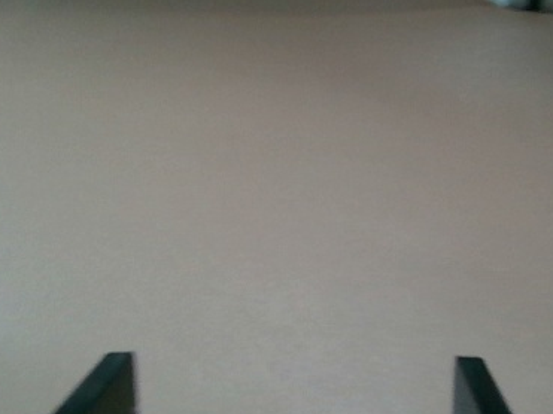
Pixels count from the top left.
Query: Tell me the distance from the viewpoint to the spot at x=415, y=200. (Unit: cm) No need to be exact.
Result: ~36 cm.
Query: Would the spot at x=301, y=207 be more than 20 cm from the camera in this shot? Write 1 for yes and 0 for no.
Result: 1
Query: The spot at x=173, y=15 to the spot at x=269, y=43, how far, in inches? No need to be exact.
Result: ~4 in.
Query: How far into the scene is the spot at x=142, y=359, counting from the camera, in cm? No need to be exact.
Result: ~36 cm.
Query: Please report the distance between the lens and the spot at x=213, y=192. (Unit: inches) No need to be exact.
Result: ~16 in.
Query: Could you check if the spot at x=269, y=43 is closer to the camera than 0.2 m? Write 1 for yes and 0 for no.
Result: 0
